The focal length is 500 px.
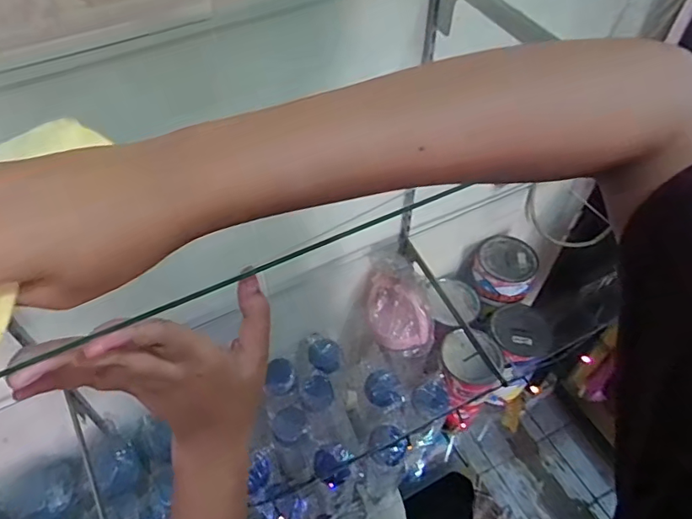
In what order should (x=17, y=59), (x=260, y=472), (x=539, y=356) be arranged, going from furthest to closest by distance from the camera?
(x=539, y=356), (x=260, y=472), (x=17, y=59)

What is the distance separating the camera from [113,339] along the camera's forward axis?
0.221m

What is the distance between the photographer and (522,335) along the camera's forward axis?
878 millimetres

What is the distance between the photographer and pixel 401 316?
2.620 feet

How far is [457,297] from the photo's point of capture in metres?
0.947

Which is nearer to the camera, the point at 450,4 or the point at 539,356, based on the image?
the point at 450,4

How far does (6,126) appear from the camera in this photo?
0.381m

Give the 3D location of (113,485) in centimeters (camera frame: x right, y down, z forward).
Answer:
(-33.2, 32.2, 70.7)

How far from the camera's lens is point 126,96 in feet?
1.323

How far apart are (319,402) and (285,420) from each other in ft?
0.233

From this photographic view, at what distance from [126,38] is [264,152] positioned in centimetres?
26.6

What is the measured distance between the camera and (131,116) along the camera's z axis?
413 mm

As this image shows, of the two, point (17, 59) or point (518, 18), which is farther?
point (518, 18)

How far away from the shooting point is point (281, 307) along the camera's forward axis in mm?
870

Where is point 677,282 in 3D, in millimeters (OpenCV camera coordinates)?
(150, 10, 236)

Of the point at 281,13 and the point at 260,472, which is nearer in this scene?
the point at 281,13

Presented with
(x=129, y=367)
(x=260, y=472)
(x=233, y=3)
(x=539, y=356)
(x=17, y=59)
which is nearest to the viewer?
(x=129, y=367)

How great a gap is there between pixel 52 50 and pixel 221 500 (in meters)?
0.345

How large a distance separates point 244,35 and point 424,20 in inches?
7.81

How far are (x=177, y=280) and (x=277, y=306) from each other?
284 mm

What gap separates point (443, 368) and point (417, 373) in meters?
0.112

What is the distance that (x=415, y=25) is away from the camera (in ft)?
1.679

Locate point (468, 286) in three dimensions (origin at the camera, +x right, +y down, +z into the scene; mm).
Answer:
(224, 50, 942)
